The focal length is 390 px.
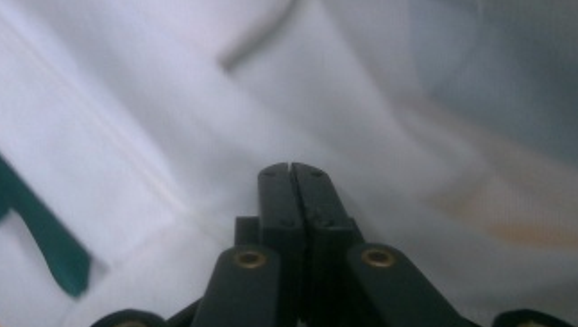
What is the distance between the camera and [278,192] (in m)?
0.089

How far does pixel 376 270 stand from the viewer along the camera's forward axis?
2.58 inches

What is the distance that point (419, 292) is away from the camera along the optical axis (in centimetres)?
6.3

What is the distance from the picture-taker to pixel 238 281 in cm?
6.1

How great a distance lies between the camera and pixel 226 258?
6.7cm

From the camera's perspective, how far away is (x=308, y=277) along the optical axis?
77 millimetres

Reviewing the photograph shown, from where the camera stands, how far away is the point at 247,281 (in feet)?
0.202

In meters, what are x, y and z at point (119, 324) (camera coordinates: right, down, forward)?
(-0.026, 0.024, 0.056)

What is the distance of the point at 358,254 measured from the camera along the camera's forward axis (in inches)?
2.71

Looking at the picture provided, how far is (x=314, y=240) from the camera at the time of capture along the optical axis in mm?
75

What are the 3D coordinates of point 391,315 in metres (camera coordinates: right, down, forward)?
(0.015, 0.022, 0.058)
